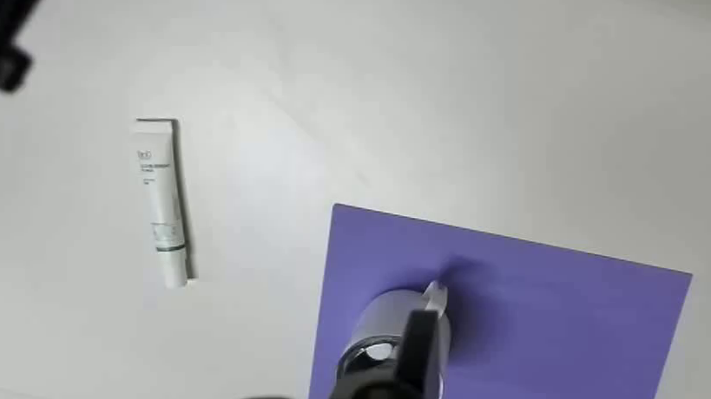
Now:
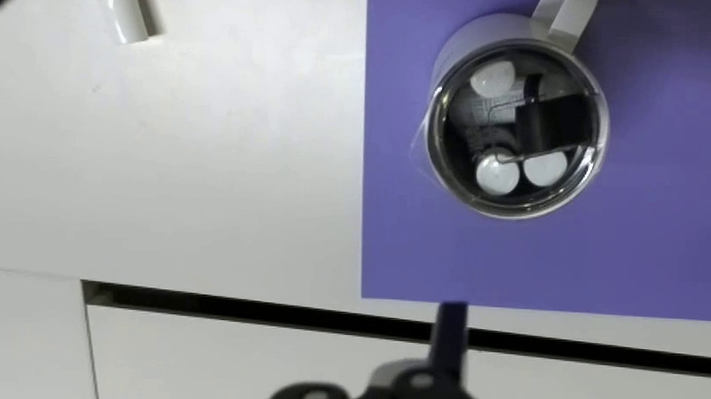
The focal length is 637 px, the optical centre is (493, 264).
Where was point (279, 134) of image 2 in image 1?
[260, 341]
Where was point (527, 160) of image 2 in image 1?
hidden
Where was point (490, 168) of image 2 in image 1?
hidden
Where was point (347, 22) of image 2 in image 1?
[310, 283]
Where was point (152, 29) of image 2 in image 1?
[190, 275]
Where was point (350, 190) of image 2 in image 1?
[302, 378]
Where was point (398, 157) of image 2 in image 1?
[335, 362]
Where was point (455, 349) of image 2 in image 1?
on the gripper
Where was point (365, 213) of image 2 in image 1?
[310, 394]
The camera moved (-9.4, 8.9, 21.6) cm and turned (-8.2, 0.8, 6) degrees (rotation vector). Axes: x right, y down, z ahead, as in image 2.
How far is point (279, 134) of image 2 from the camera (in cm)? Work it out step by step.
Match in image 1: (260, 341)
Lens distortion: small
Corrected for the turn = (260, 341) rotated by (8.2, -0.8, -6) degrees = (257, 274)
Parallax in y = 274 - 134 = 140 px
Pixels from centre = 274 - 264 = 10 px
Depth = (focal length × move down - pixels from centre × move ahead) / parallax = (637 × 8.9 - 10 × 21.6) / 140 = (5669.3 - 216) / 140 = 5453.3 / 140 = 39.0 cm
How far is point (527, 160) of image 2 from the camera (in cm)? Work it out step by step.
Match in image 1: hidden, so can't triangulate
Depth by eye ≈ 31.0 cm
